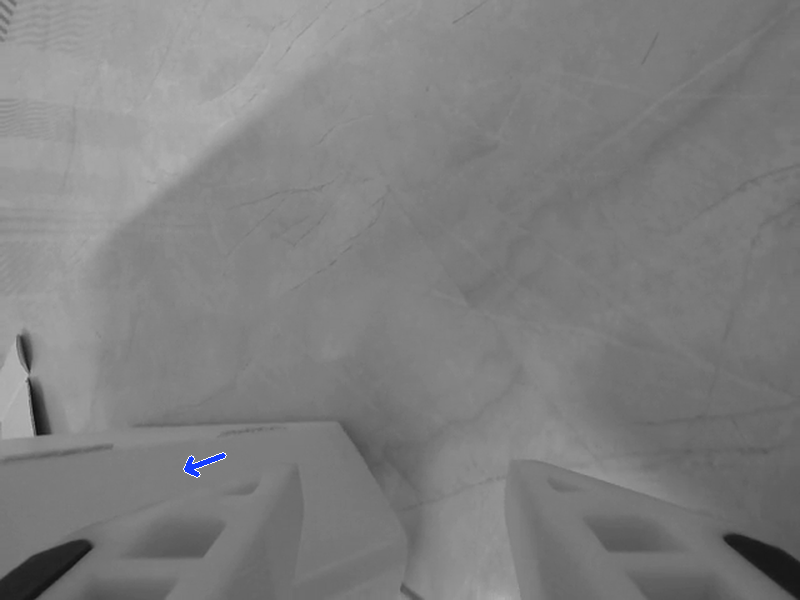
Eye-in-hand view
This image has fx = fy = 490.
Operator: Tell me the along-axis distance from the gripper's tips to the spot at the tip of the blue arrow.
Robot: roughly 0.020m
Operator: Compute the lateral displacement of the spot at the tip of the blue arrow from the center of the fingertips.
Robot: 0.052m left
